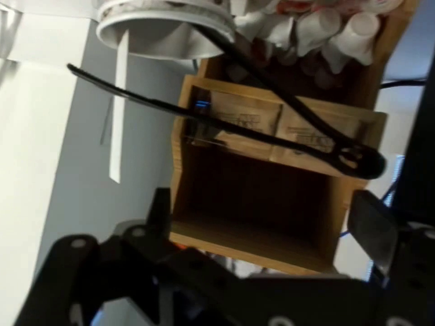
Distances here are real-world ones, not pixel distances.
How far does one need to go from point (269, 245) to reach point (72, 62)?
1.688 feet

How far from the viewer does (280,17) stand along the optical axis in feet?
1.09

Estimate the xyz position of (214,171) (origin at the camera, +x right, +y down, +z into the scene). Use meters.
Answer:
(-0.004, 0.011, 0.423)

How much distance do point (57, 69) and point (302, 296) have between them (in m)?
0.67

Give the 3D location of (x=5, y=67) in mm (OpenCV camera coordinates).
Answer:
(-459, -208, 696)

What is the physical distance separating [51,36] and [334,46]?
1.785ft

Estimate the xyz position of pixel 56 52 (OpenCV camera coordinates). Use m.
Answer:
(-0.312, -0.214, 0.625)

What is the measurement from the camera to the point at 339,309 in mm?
86

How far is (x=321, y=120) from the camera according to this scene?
0.911ft

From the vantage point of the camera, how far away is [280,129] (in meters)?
0.29

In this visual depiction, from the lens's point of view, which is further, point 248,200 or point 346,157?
point 248,200

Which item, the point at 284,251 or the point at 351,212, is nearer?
the point at 351,212

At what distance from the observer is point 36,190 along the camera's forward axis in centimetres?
67.4

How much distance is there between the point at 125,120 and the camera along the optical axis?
0.86 metres

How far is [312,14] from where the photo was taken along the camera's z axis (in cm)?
31.7

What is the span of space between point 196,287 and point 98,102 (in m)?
0.73

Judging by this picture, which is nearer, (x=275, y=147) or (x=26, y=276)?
(x=275, y=147)

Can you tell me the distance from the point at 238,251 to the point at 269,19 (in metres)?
0.23

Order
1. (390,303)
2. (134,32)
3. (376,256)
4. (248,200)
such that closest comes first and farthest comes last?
(390,303) → (376,256) → (134,32) → (248,200)

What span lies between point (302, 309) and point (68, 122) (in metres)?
0.68

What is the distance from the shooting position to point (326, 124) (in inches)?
10.95

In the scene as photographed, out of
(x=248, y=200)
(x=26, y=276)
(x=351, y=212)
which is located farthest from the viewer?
(x=26, y=276)

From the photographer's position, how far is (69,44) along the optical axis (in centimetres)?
61.4
